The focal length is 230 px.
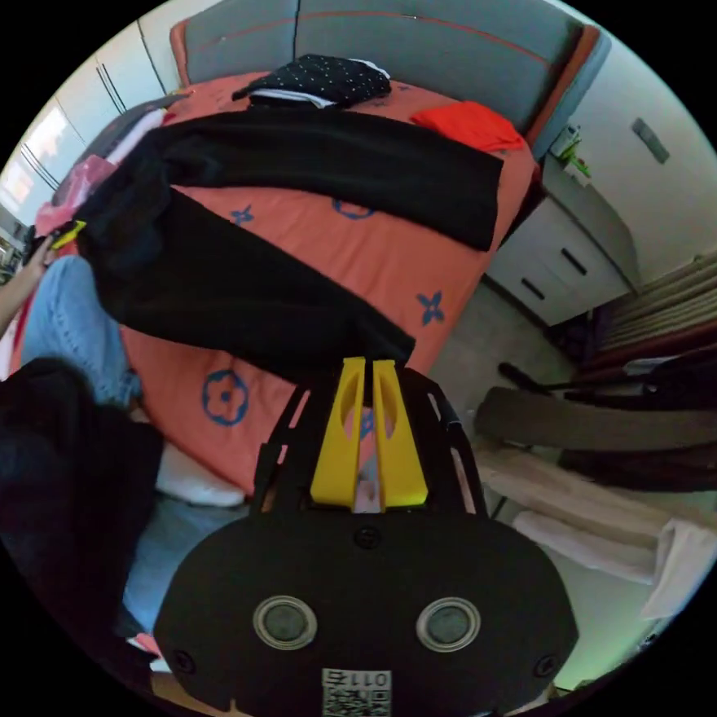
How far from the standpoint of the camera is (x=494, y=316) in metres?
0.94

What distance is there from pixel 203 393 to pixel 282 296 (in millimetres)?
174

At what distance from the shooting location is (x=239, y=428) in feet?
0.89

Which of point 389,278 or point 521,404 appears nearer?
point 389,278

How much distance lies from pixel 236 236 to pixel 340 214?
165 millimetres

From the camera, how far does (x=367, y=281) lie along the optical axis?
11.63 inches

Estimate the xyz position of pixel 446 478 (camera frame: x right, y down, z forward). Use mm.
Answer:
(27, 37, 61)

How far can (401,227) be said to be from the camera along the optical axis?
311 mm

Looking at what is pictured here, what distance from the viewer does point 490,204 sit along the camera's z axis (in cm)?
30.8

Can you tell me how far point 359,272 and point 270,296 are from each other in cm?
12.4

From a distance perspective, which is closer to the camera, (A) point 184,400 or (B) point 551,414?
(A) point 184,400

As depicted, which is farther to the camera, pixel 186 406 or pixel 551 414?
pixel 551 414

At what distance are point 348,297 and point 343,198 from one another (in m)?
0.18

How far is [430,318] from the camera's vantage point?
303 millimetres

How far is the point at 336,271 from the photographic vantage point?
0.30 m

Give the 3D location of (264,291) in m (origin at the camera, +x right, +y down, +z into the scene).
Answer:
(-0.126, -0.089, 0.283)

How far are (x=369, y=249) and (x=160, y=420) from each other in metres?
0.41

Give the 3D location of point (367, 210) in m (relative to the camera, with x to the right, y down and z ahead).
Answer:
(0.014, -0.231, 0.315)

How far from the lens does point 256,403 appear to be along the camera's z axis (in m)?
0.27

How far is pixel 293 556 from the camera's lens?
39 mm

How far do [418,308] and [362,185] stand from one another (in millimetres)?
222
